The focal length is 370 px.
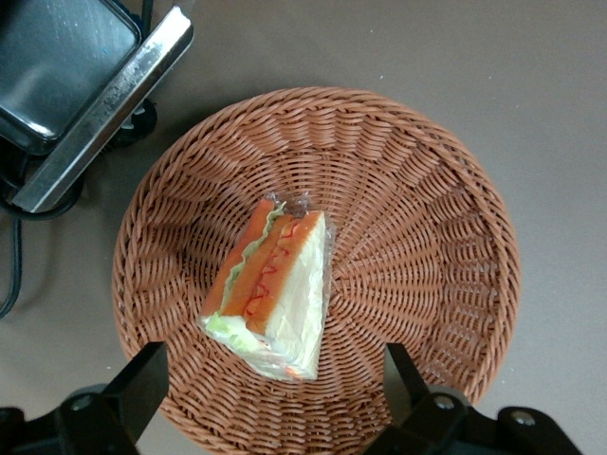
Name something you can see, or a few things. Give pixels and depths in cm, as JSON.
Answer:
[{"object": "sandwich", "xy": [276, 289], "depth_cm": 20.2}, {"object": "basket", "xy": [417, 238], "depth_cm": 29.9}]

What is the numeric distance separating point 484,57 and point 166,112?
25.9cm

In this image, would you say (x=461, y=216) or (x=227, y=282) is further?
(x=461, y=216)

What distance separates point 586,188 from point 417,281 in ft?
0.546

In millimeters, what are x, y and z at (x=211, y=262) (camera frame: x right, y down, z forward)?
(-77, 24, 300)

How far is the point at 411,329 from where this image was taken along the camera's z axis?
1.013ft

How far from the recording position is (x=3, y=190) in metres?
0.277

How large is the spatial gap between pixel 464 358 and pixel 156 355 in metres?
0.237

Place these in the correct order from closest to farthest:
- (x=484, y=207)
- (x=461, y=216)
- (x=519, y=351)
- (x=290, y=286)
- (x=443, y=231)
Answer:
(x=290, y=286) < (x=484, y=207) < (x=461, y=216) < (x=443, y=231) < (x=519, y=351)

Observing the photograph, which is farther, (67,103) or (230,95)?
(230,95)

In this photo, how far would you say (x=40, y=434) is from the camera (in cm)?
9.8

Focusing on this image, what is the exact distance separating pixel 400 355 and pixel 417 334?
191mm

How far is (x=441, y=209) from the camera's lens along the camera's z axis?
0.287 metres

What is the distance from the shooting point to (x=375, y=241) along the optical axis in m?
0.295

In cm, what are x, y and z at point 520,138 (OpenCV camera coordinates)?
(17.8, -7.8, 30.4)

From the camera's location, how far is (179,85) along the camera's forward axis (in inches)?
11.50

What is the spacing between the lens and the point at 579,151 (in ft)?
1.004

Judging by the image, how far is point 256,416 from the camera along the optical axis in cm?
30.5
